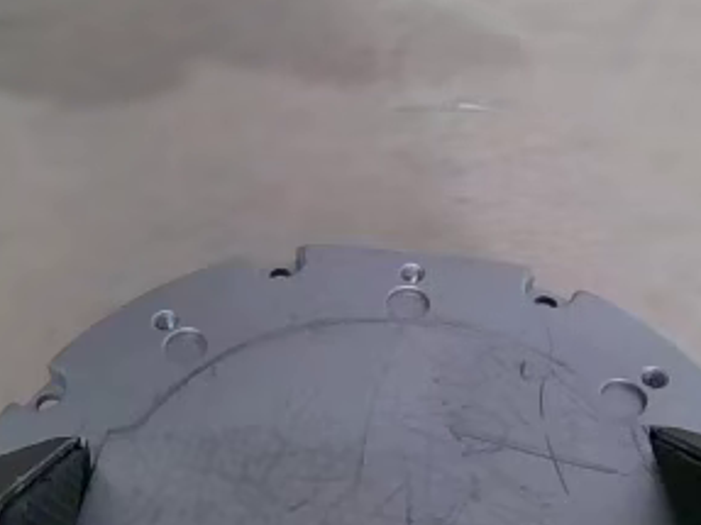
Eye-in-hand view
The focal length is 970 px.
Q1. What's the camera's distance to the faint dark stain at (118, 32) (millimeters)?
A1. It's 202 mm away.

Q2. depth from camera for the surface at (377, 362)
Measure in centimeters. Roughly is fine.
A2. The surface at (377, 362) sits about 11 cm away.

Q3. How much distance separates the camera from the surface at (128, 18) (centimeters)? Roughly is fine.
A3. 21 cm or so.

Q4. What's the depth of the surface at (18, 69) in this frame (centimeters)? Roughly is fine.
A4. Estimated at 19 cm.

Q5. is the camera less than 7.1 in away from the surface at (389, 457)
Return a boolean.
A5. true

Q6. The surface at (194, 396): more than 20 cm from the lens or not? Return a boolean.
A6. false

